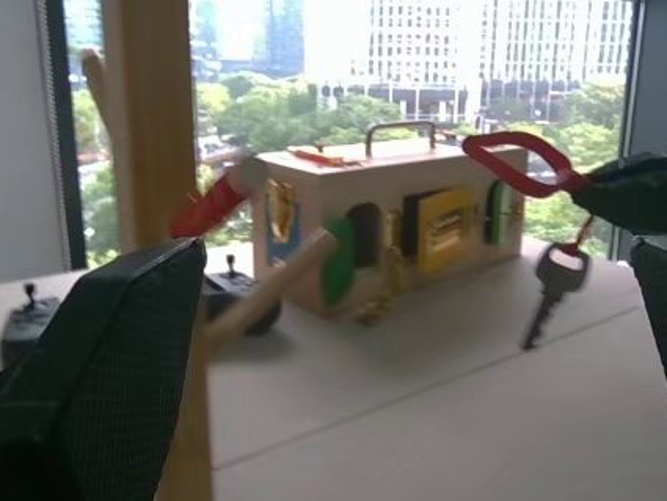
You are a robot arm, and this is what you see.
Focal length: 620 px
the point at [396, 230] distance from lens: 0.584 metres
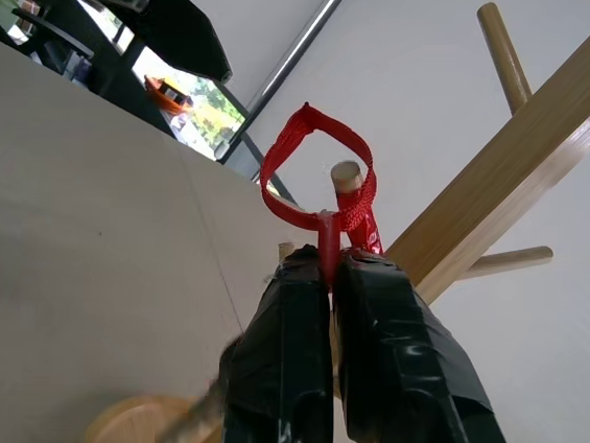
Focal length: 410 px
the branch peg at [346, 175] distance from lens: 0.103 metres
